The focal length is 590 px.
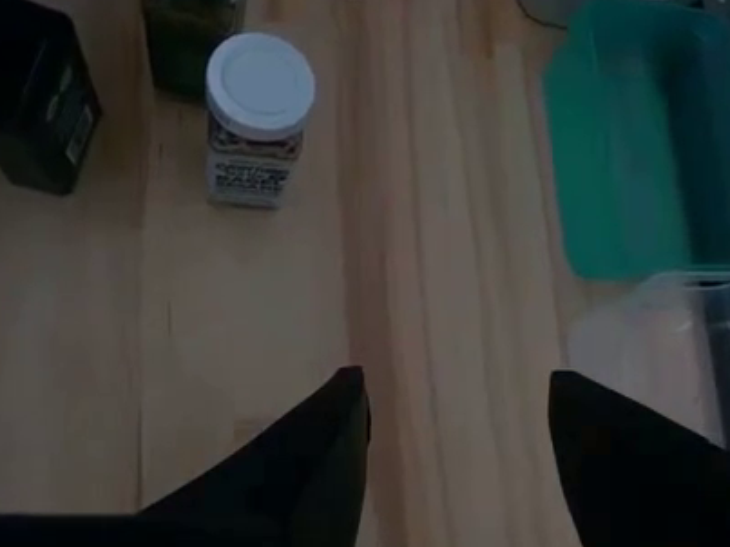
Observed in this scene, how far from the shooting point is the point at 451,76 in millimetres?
409

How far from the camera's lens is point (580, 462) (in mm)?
89

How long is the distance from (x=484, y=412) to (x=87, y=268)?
0.240 meters

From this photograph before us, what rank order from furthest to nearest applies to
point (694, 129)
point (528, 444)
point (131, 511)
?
point (694, 129) > point (528, 444) > point (131, 511)

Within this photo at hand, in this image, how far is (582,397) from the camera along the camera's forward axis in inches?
3.51

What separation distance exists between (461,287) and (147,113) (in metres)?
0.211

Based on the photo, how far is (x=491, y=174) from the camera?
15.77 inches

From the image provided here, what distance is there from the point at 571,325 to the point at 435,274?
0.338ft

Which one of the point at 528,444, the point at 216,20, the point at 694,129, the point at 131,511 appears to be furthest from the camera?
the point at 694,129

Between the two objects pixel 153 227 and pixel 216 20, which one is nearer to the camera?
pixel 216 20

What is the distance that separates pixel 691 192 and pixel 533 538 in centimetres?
27.9

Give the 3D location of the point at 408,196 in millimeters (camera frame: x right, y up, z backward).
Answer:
(28, 49, -379)

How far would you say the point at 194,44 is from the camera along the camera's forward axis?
11.58 inches

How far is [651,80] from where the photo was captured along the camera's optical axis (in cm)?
45.4

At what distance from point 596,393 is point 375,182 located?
11.69 inches

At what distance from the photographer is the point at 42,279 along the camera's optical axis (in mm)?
313

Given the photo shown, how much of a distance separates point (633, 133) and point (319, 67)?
0.243 m

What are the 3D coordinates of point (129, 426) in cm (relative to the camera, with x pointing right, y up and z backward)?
(-11.9, -7.8, -30.8)

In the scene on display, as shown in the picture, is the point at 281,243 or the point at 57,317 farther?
the point at 281,243

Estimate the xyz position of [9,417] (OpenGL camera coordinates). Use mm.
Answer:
(-171, -70, -295)

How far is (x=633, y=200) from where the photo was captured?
1.408 ft

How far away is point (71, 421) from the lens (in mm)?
302

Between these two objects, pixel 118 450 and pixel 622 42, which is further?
pixel 622 42
